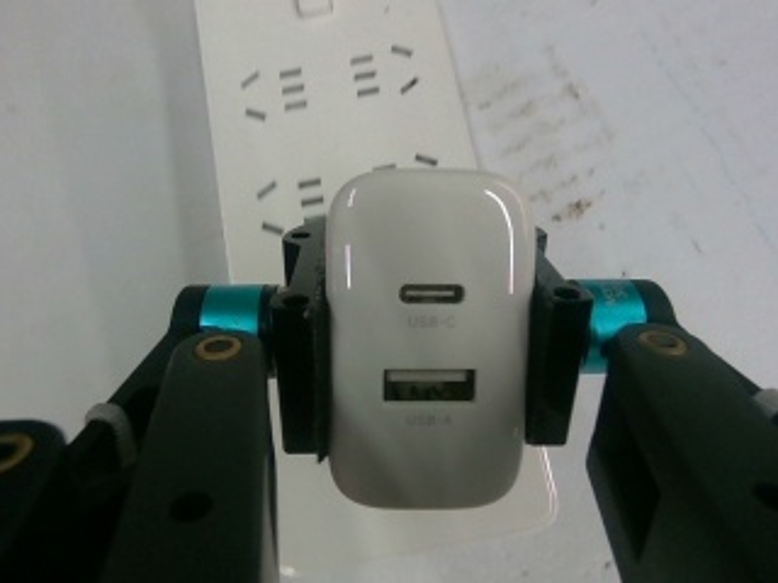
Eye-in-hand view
Query: What would the white plug-in charger at pixel (429, 227) measure tip to tip, in cm? Number only.
Result: 6.0
Query: Would the white plug-in charger at pixel (429, 227) go between two walls 2 cm apart? (Y/N)
Result: N.
